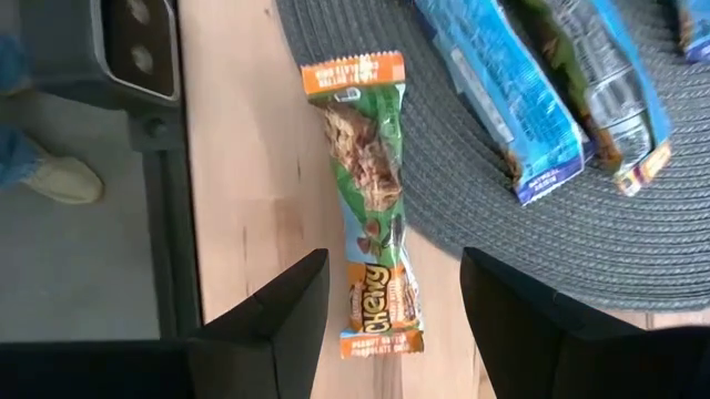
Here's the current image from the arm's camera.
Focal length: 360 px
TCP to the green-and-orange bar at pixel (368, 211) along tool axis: 1.8 in
